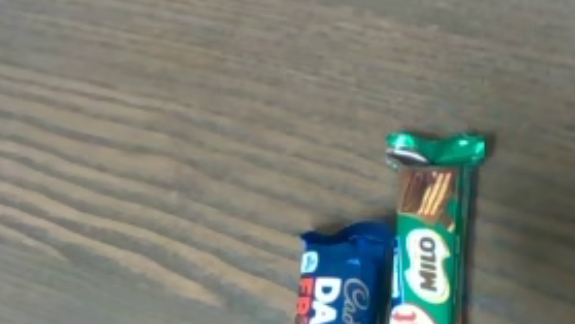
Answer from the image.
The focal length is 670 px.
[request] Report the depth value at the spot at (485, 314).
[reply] It's about 0.244 metres away.
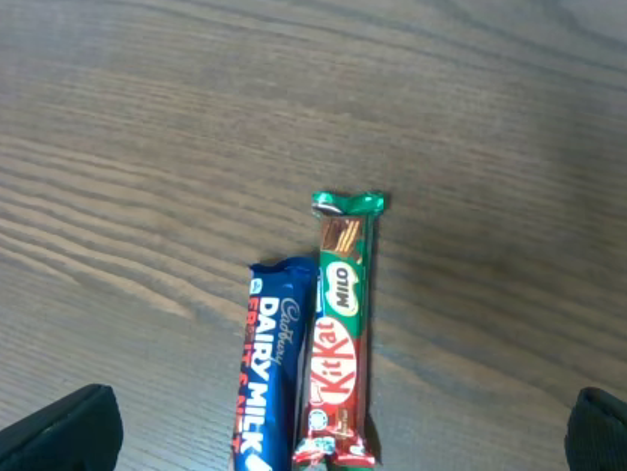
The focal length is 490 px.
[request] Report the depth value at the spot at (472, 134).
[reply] It's about 0.280 metres away.
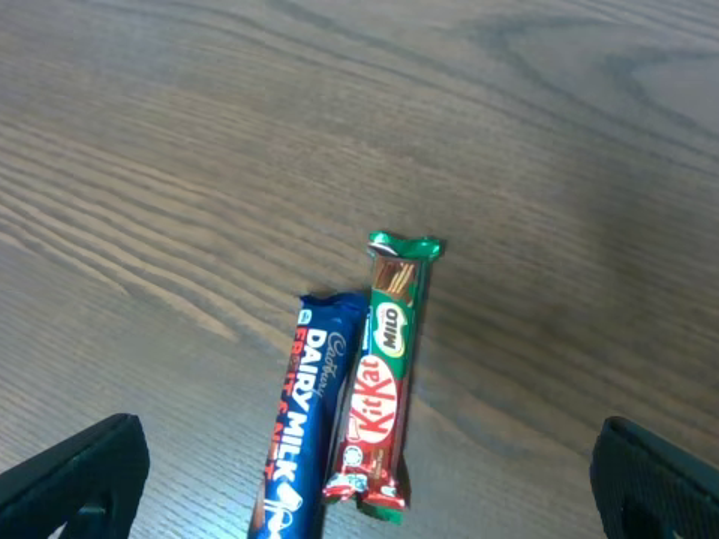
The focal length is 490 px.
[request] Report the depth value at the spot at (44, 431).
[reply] It's about 0.268 metres away.
